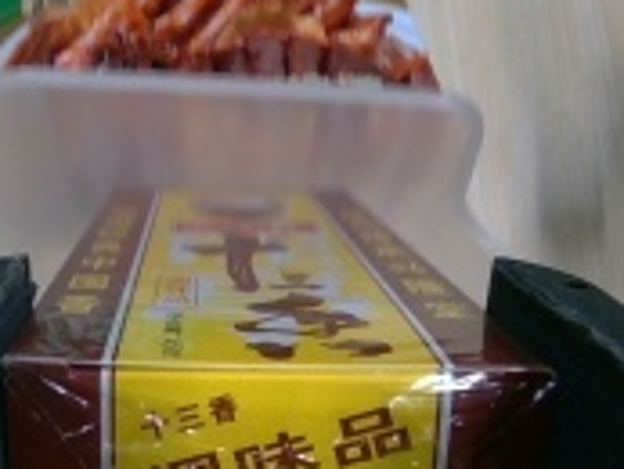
please estimate depth for point [582, 467]
Use centimeters. Leave out the unit.
Answer: 8.2
For this image, determine the depth of point [564, 420]. Use centimeters. Leave out the unit.
Answer: 8.5
checking depth order, point [477, 409] or point [131, 128] nearer the camera?
Answer: point [477, 409]
Give the depth of point [366, 149] relative to the camera. Use centimeters. Leave out the unit.
Answer: 19.0
Is the gap between the camera and point [30, 373] smaller than 10 cm? Yes or no?
Answer: yes
What depth does the camera see point [452, 398] at (centimeters)? Leave out the unit.
Answer: 8.3
Say how far point [30, 373] is from point [582, 467]. Use centimeters. Leave out the unit.
Answer: 5.6
